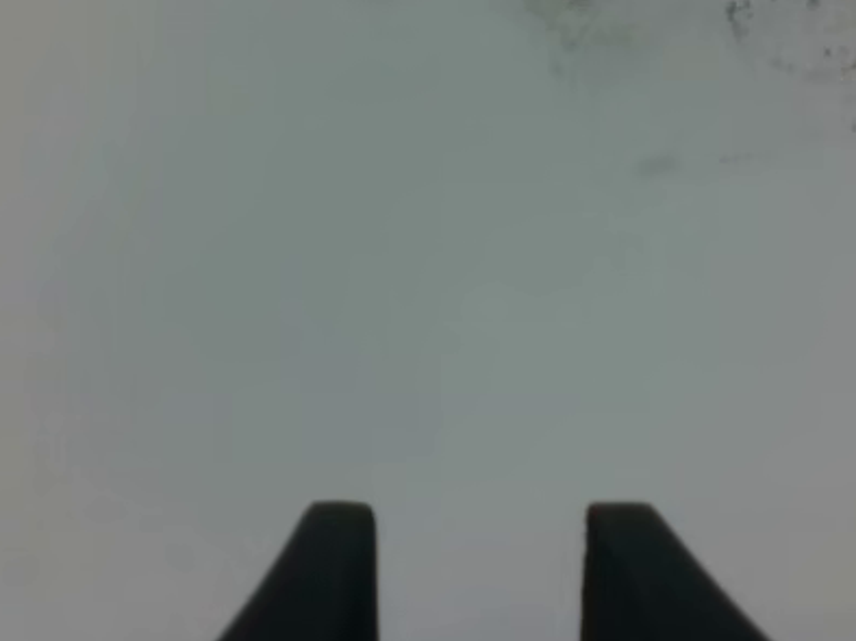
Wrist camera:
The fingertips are 178 millimeters off the table.
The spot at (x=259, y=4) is 0 millimeters above the table.
